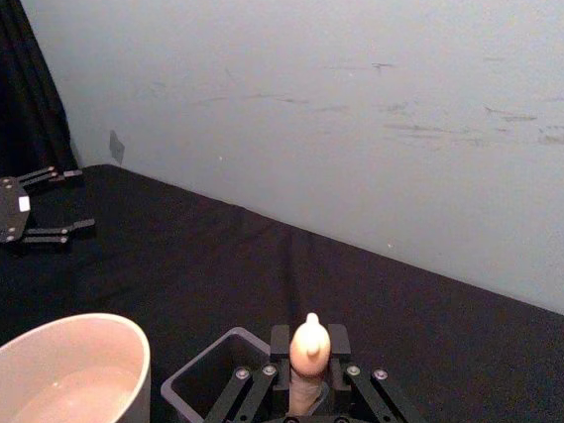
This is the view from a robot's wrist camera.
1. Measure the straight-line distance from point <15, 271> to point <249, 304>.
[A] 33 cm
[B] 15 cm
A
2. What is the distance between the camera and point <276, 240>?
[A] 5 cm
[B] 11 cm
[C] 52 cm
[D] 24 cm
C
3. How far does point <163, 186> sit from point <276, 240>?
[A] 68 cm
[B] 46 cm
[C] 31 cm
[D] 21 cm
C
